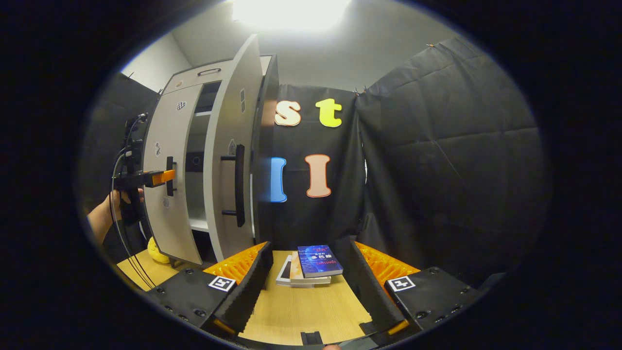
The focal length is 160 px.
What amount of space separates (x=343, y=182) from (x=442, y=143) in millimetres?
739

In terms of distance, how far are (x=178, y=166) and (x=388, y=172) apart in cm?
99.6

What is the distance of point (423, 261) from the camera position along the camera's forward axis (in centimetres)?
51.6

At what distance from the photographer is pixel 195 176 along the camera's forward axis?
0.699m

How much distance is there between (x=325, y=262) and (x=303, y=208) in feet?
1.617

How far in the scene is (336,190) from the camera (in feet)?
3.613

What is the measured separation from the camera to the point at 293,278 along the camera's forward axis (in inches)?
21.41

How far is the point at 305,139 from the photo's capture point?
3.491 ft

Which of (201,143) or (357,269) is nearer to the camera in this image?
(357,269)

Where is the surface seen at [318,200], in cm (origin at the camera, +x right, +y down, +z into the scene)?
(4.0, 17.3, 107.9)

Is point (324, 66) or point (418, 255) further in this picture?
point (324, 66)

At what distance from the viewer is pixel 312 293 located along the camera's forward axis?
1.623 feet

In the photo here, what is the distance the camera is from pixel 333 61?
1.072m

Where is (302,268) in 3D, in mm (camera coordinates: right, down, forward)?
(-44, 456, 597)

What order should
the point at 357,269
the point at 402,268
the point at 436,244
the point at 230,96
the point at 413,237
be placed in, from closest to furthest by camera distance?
the point at 402,268, the point at 357,269, the point at 230,96, the point at 436,244, the point at 413,237

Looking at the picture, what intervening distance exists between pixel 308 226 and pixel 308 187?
31.5 centimetres

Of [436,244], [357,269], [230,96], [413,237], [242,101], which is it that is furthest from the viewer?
[413,237]

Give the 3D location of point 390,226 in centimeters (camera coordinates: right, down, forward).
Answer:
(45.1, 31.5, 78.5)

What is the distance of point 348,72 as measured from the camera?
109.2cm

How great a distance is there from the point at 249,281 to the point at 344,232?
1100 mm

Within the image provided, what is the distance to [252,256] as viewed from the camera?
11.3 cm

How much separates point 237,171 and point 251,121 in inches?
10.47

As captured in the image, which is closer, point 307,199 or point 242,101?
point 242,101
